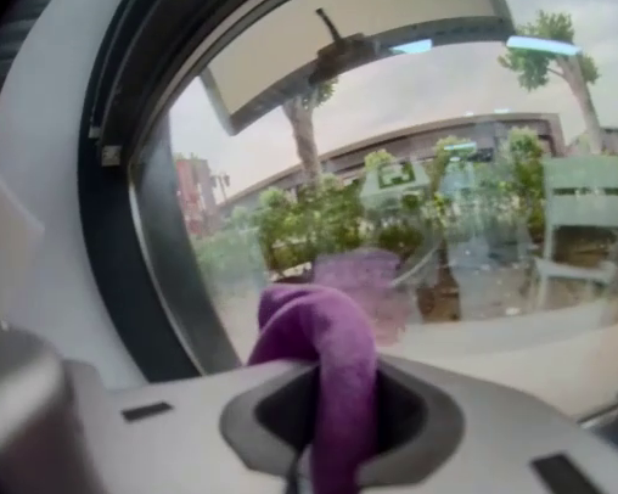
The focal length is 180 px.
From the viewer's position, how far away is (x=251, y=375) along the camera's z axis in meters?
0.068

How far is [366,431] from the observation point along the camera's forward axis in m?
0.065

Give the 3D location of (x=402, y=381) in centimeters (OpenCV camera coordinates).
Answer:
(3.8, 5.6, 5.9)

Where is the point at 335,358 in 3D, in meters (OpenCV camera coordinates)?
(0.011, 0.054, 0.079)

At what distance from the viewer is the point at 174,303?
1.328 ft

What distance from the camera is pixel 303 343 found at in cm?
9.8

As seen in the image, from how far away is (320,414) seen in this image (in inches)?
2.95

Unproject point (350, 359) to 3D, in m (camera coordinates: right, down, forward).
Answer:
(0.019, 0.054, 0.077)

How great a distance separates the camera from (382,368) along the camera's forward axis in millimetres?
74

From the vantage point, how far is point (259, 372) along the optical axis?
71 mm

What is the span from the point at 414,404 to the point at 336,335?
0.048m

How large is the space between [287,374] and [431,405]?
0.199ft

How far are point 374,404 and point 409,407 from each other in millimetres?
29

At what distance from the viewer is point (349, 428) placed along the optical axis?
66 millimetres

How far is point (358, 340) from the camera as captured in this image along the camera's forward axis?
84mm
